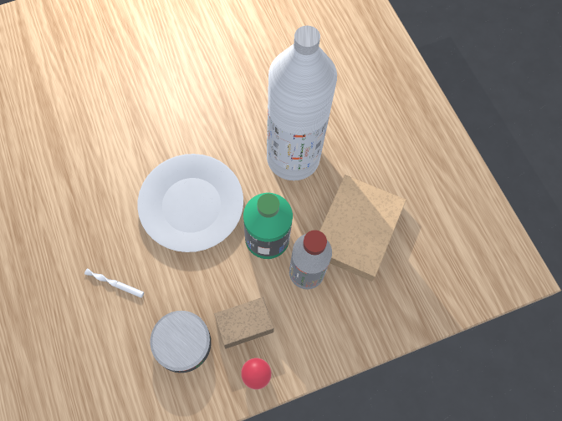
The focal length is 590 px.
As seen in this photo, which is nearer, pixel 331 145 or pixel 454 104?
pixel 331 145

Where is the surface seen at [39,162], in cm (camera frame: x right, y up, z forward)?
(-40.1, 8.0, 95.9)

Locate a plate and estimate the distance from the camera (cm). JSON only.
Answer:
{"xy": [190, 203], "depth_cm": 93.7}

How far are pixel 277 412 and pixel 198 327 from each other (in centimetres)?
72.1

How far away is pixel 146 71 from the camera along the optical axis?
102.9 centimetres

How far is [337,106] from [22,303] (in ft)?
1.965

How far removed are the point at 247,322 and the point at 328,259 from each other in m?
0.150

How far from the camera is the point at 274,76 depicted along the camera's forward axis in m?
0.745

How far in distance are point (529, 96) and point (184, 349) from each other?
1.434 m

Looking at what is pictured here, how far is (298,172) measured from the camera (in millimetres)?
933

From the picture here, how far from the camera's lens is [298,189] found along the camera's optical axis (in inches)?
37.64

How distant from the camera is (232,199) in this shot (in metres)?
0.932

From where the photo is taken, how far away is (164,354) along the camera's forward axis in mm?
819

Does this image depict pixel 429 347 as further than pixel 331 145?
Yes

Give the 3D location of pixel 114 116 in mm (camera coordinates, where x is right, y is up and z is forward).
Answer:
(-284, 161, 994)

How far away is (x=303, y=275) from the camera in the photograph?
2.718 ft

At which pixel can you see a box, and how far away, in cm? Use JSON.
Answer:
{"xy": [360, 226], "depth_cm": 90.5}

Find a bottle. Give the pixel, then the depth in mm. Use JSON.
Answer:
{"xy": [298, 106], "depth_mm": 749}

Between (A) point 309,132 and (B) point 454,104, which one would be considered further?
(B) point 454,104

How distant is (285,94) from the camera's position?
74.2 cm
